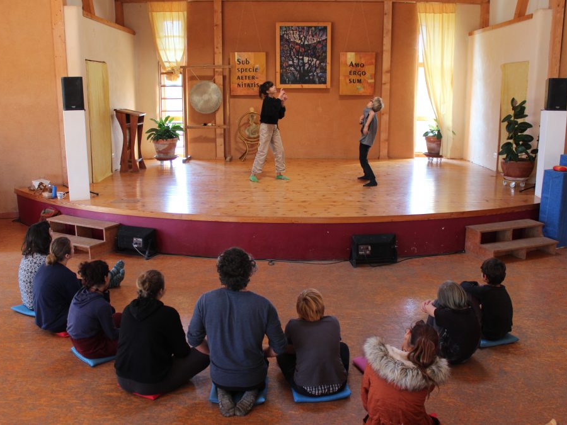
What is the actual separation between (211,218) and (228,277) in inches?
123

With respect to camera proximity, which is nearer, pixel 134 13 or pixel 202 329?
pixel 202 329

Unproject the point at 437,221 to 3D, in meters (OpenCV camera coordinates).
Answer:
(1.78, 0.11, 6.48)

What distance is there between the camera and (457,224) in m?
6.57

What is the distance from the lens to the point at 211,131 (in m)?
11.3

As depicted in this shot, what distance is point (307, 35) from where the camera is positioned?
10.8 meters

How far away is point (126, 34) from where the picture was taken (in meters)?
10.4

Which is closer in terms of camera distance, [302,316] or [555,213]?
[302,316]

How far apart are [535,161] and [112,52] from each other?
7017 mm

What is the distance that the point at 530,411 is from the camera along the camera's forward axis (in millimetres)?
3355

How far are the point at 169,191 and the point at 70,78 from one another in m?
1.91

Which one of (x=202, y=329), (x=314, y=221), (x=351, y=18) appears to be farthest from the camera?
(x=351, y=18)

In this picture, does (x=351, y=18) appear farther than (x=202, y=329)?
Yes

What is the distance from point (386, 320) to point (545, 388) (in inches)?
54.4

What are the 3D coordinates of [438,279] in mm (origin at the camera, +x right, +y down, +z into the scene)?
(1568, 683, 5696)

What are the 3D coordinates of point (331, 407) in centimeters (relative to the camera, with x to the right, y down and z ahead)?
(29, 118, 341)

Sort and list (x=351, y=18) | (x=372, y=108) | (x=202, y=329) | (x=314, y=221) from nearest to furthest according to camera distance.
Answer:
(x=202, y=329) → (x=314, y=221) → (x=372, y=108) → (x=351, y=18)

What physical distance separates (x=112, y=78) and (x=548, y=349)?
314 inches

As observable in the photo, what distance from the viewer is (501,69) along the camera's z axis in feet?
30.7

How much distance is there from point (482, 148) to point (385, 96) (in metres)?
2.10

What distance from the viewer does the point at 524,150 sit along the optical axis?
7.84 m

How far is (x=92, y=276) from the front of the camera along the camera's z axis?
3.79 m

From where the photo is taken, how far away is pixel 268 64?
10.9 metres
